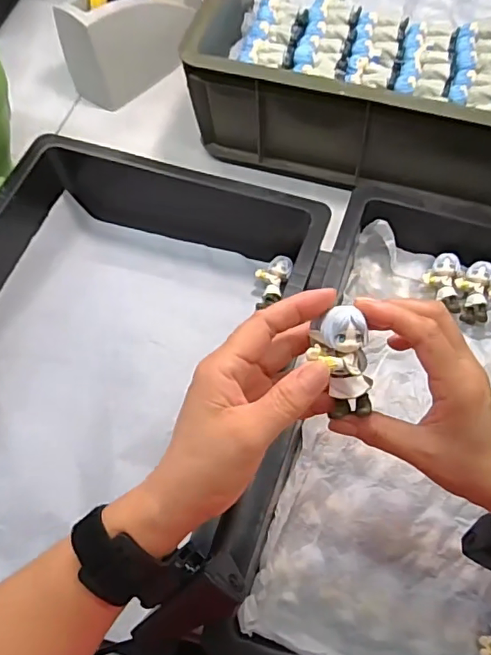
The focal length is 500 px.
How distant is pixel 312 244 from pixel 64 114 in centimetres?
40.8

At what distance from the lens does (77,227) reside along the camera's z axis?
58.4cm

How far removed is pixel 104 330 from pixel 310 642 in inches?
13.60

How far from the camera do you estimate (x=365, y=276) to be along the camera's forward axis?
0.52 metres

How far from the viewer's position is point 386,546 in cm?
37.4

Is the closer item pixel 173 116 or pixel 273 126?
pixel 273 126

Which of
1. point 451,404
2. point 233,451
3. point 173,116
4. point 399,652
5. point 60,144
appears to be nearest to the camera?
point 233,451

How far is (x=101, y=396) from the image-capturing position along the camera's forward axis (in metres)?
0.48

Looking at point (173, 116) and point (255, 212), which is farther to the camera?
point (173, 116)

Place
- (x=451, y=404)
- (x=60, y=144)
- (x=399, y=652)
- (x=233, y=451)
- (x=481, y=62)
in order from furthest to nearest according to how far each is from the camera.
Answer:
(x=481, y=62) → (x=60, y=144) → (x=399, y=652) → (x=451, y=404) → (x=233, y=451)

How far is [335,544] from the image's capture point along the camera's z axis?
376mm

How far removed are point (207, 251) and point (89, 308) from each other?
5.63 inches

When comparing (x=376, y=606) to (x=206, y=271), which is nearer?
(x=376, y=606)

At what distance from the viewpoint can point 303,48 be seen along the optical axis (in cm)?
63.1

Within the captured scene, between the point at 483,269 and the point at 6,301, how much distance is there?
46.6cm

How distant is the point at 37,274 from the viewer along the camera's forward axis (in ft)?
1.77

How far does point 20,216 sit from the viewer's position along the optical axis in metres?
0.52

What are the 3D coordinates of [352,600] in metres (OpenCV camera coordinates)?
(0.084, 0.214, 0.351)

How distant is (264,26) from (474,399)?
553 millimetres

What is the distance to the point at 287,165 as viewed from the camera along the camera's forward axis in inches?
25.23

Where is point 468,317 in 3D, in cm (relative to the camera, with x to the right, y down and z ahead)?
(22.3, -0.6, 48.7)

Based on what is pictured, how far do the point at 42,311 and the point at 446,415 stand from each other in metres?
0.41

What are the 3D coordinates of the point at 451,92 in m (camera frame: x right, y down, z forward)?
(0.234, -0.253, 0.598)
